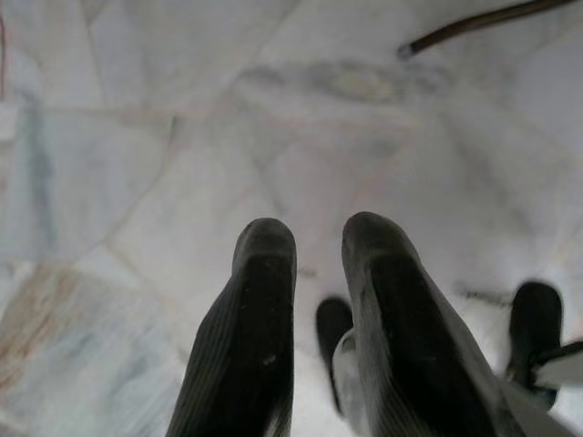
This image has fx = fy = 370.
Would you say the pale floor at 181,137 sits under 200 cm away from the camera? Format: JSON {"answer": true}
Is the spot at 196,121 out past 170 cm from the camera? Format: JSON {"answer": false}
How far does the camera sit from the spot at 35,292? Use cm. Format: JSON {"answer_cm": 72.4}
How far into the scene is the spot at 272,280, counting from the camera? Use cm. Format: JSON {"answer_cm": 6.6}
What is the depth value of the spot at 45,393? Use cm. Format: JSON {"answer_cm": 70.3}
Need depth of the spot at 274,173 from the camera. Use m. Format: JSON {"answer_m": 0.678}
